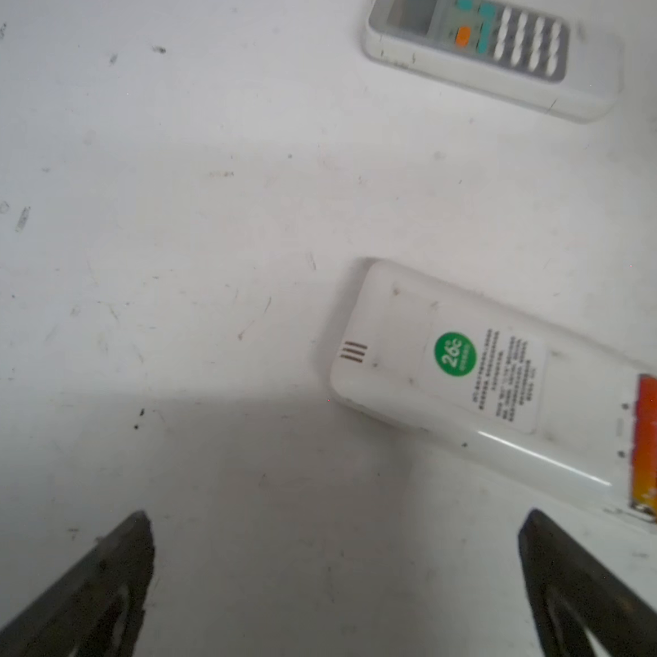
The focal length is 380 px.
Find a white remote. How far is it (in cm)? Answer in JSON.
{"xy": [532, 57], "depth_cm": 19.2}
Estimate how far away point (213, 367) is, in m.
0.14
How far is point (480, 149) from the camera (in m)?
0.19
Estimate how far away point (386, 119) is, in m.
0.19
